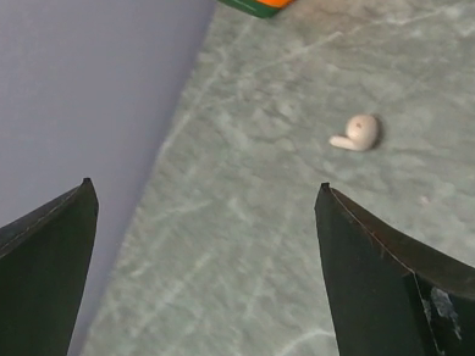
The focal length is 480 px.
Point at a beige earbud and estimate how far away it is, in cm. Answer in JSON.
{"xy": [362, 135], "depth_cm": 24.5}
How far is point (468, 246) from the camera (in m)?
0.20
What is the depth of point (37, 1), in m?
0.39
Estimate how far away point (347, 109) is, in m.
0.27
